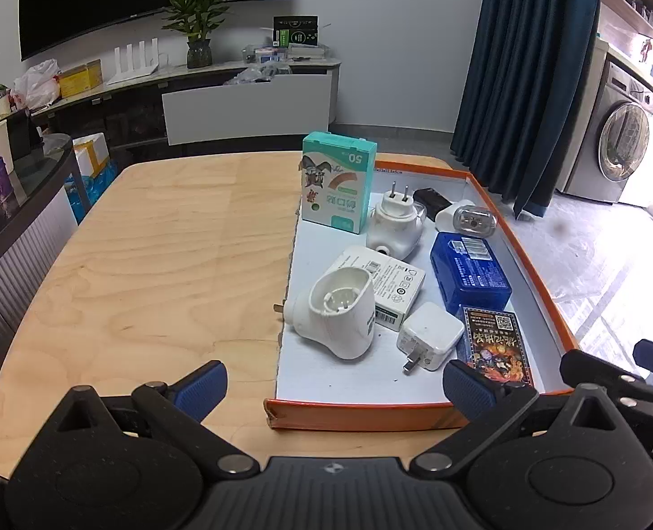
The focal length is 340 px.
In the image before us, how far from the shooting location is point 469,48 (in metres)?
1.34

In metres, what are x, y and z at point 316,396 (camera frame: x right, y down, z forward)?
(-0.008, 0.094, 0.229)

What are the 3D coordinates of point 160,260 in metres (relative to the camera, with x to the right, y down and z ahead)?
(-0.179, -0.007, 0.332)

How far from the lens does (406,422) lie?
7.78 inches

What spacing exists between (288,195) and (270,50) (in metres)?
1.07

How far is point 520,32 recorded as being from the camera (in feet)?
3.04

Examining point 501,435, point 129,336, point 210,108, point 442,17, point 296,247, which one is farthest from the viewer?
point 442,17

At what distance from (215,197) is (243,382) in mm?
280

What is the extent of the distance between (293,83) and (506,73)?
2.909 feet

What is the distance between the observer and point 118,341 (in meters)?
0.25

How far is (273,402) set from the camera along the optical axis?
18.0cm

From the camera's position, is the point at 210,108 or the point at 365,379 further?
the point at 210,108

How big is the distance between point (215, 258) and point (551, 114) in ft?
3.95

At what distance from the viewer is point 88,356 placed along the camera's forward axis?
0.24 metres

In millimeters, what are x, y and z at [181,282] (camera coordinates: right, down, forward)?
(-143, 15, 311)

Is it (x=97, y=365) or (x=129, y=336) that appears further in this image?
(x=129, y=336)

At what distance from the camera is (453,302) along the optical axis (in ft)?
0.93

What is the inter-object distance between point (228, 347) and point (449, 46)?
5.702 ft

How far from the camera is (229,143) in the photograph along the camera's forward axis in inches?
56.71

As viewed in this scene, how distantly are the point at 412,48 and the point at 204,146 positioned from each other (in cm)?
110.2

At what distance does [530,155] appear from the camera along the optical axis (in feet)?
3.65

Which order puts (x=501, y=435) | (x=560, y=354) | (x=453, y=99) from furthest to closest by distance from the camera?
(x=453, y=99)
(x=560, y=354)
(x=501, y=435)

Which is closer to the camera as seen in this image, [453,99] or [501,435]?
[501,435]
